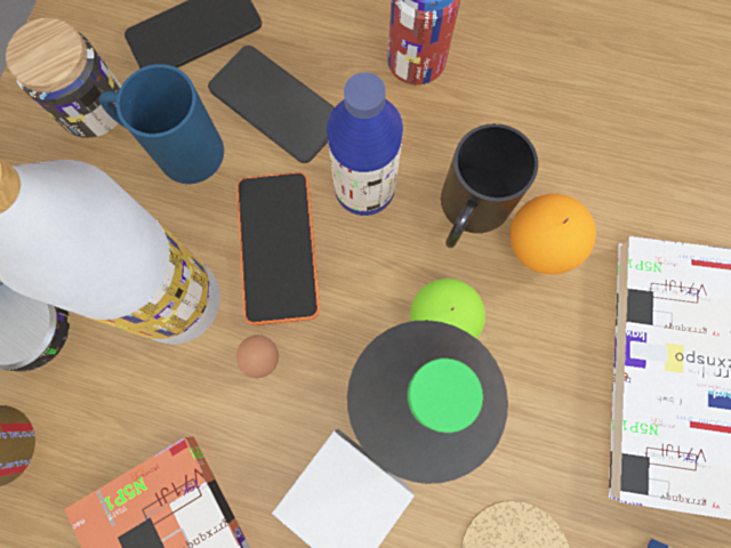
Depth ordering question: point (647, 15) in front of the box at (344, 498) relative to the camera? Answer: No
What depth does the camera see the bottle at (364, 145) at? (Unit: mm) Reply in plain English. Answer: It's 455 millimetres away.
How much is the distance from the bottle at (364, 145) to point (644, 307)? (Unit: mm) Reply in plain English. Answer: I'd say 300 millimetres.
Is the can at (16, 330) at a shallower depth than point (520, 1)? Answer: Yes
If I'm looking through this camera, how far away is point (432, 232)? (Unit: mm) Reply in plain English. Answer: Point (432, 232) sits about 589 millimetres away.
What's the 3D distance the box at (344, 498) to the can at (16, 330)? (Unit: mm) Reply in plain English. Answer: Around 337 millimetres.
